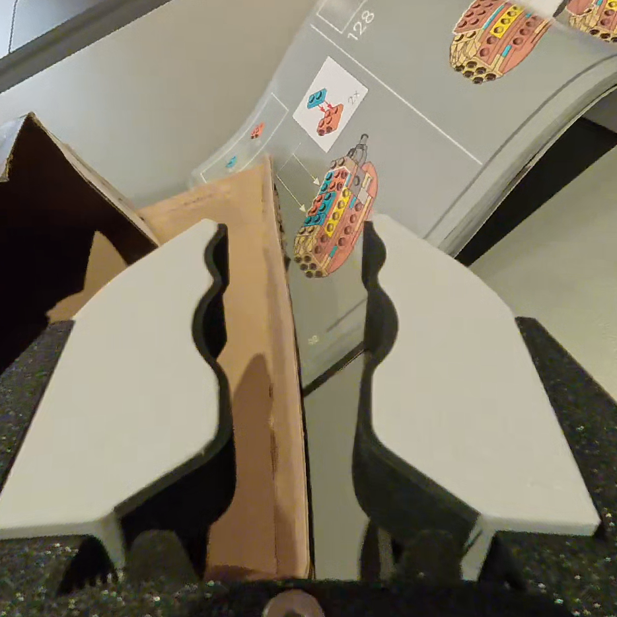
The distance between the lens and the spot at 186,240 is 11.5 cm.
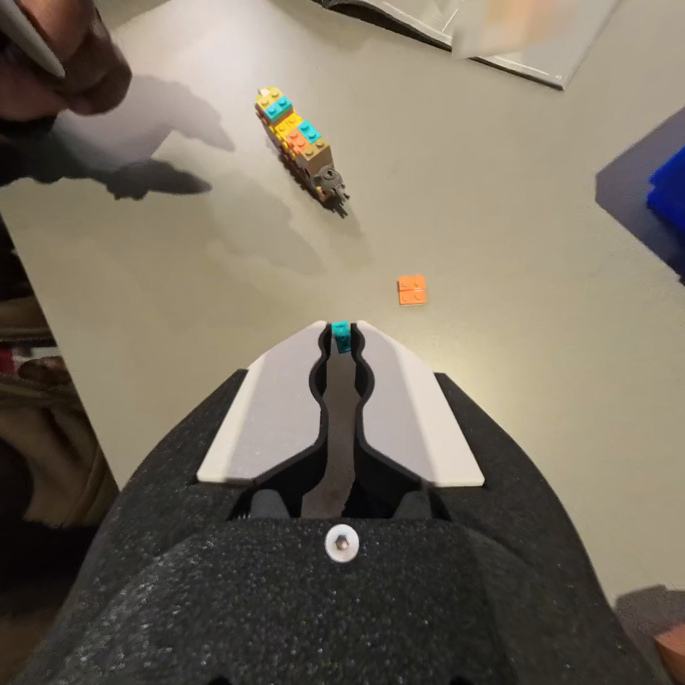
The distance between the lens and the spot at 51,459 is 21.3 cm.
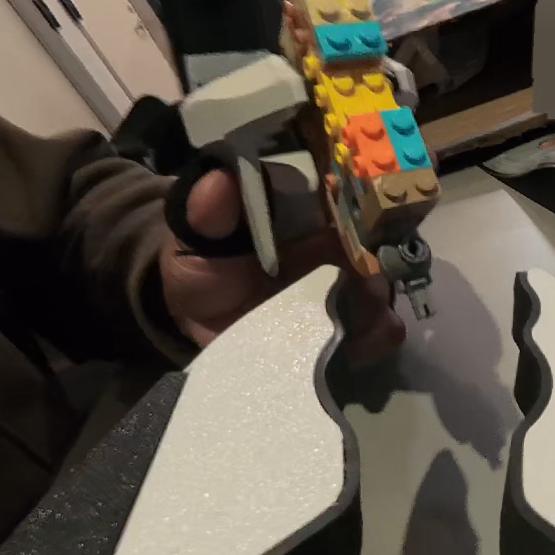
The distance between the lens and the spot at 167,501 is 7.7 cm.
